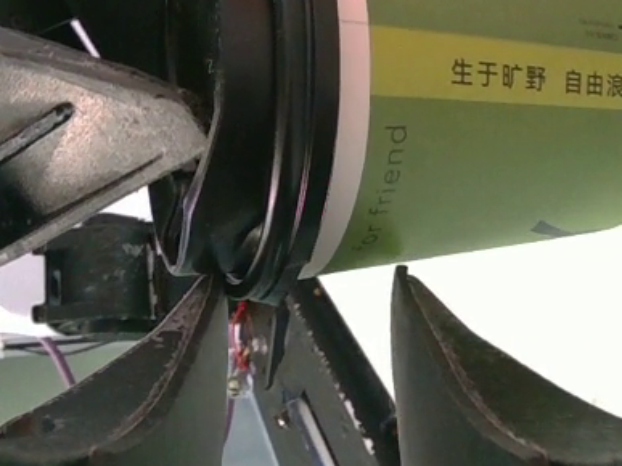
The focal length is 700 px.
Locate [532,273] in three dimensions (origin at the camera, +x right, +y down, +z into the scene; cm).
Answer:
(6.9, 1.3, 21.5)

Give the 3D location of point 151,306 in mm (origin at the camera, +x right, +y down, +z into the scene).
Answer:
(-114, 52, 500)

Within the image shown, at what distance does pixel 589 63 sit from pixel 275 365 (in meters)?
0.381

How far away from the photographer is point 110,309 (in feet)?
1.568

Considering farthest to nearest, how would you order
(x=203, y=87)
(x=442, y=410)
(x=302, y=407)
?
(x=302, y=407)
(x=203, y=87)
(x=442, y=410)

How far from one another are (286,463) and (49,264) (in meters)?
0.212

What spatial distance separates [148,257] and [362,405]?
222 mm

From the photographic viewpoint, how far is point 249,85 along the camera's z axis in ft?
0.357

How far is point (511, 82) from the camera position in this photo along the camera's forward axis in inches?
4.78

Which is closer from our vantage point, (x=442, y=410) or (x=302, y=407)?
(x=442, y=410)

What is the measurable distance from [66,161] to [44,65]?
23 mm

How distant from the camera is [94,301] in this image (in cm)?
47.7

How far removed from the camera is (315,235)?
0.392ft

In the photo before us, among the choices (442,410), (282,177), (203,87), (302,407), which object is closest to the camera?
(442,410)

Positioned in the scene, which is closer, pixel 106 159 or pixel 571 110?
pixel 571 110

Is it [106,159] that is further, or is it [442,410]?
[106,159]

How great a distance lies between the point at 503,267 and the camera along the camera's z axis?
0.230m

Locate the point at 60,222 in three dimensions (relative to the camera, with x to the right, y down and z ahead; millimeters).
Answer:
(-58, -3, 162)

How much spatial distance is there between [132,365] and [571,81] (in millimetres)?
92

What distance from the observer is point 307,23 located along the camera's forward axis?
4.22 inches

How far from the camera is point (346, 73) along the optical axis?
0.356ft

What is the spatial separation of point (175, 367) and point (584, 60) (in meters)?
0.092

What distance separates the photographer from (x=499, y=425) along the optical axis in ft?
0.239
